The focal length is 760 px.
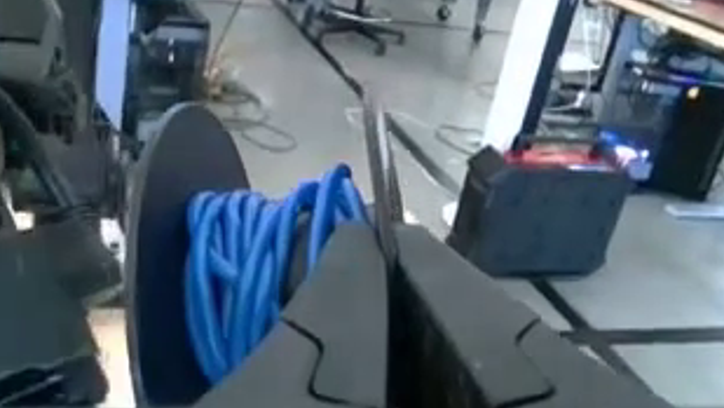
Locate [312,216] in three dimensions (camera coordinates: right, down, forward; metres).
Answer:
(-0.008, 0.002, 0.124)

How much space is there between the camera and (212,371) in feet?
0.414

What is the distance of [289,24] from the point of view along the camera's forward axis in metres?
4.923

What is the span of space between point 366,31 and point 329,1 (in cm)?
31.9

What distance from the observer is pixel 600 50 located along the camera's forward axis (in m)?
3.689

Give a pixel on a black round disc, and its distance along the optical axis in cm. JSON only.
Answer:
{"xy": [181, 247], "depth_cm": 13.1}

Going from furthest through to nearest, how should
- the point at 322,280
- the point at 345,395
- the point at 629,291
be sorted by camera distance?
the point at 629,291 > the point at 322,280 > the point at 345,395

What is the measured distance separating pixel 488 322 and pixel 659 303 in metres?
2.653

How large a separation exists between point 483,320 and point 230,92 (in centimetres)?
367.3

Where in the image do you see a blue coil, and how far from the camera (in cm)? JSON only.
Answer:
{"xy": [258, 263], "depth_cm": 12.3}

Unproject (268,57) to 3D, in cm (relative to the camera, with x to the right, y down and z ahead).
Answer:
(-54.4, -84.4, 425.5)

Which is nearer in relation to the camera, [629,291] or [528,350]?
[528,350]

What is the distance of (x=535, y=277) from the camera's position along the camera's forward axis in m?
2.524

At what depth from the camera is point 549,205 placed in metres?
2.393

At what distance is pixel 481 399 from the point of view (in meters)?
0.065

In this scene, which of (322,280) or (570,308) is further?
(570,308)

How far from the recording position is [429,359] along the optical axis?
0.080 metres

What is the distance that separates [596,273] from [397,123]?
133.4 cm

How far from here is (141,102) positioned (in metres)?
2.841

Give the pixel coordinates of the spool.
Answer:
[383, 172]
